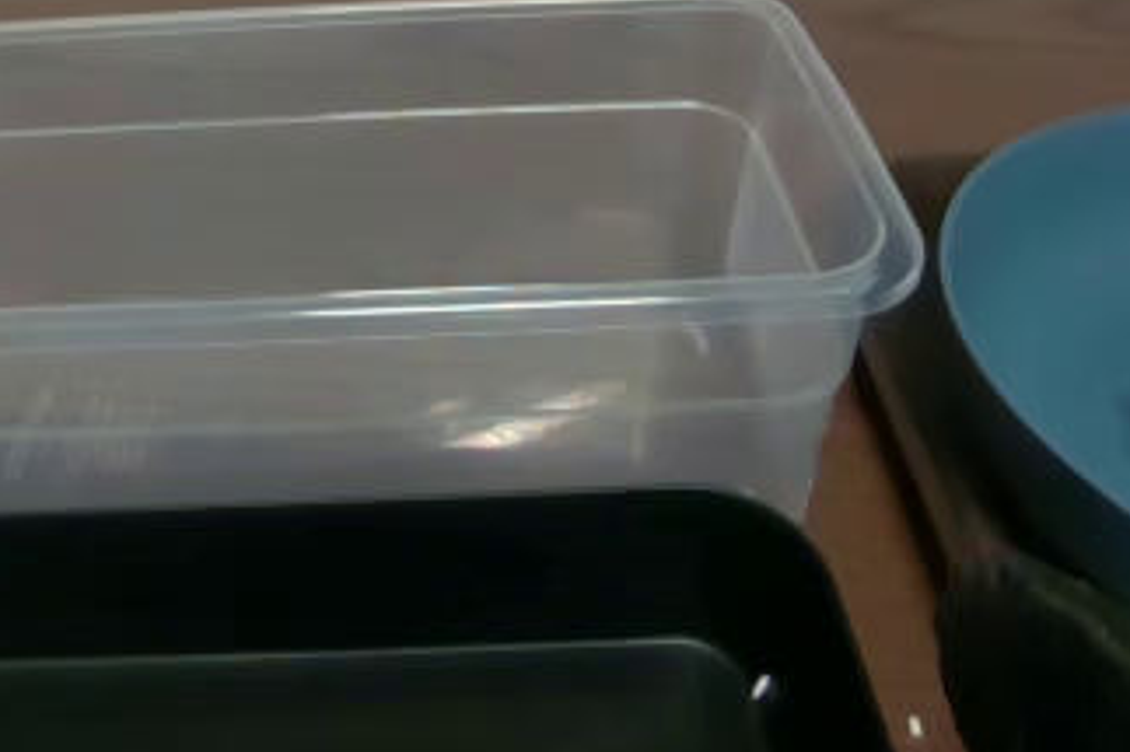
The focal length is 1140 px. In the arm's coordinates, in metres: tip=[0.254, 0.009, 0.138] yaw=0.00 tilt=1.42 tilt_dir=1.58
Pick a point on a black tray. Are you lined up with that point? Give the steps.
Black tray: pixel (491, 666)
Where the gripper would land if it went straight down: below the picture
Gap right in the picture ≈ 0.012 m
Gap up in the picture ≈ 0.094 m
Picture right, in the arm's axes = (cos(yaw), sin(yaw)) = (cos(0.00), sin(0.00)) = (1.000, 0.000)
Picture up, in the arm's axes = (-sin(yaw), cos(yaw)) = (0.000, 1.000)
Move = gap right · picture right + gap up · picture up = 0.012 · (1.000, 0.000) + 0.094 · (0.000, 1.000) = (0.012, 0.094) m
Goal = tip + move = (0.254, 0.009) + (0.012, 0.094) = (0.266, 0.103) m
Length of the move = √(0.012² + 0.094²) = 0.095 m
Lined up (within 0.02 m)? 0.095 ≥ 0.02, so no
